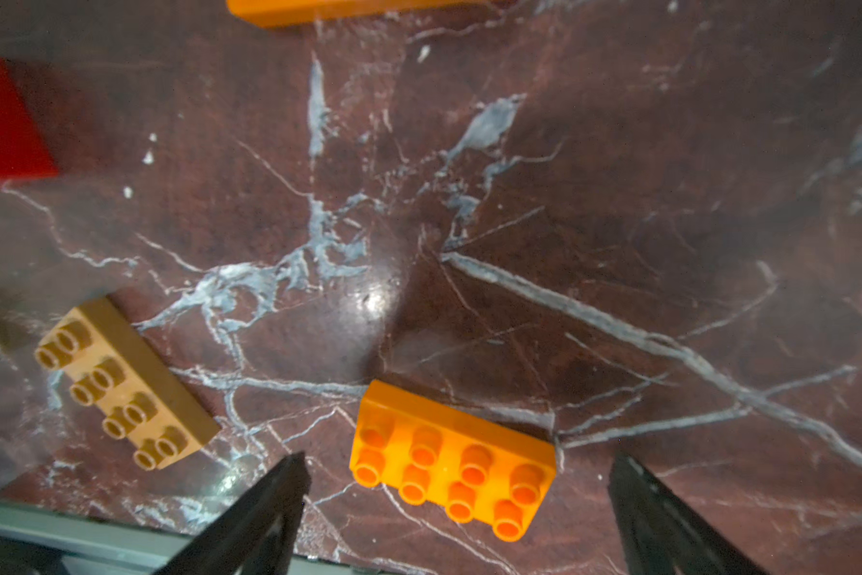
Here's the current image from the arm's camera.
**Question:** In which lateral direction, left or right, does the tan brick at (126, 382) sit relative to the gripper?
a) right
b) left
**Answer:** b

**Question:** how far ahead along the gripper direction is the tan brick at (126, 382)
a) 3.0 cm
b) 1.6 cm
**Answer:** a

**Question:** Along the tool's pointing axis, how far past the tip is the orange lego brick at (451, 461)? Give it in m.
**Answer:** 0.008 m

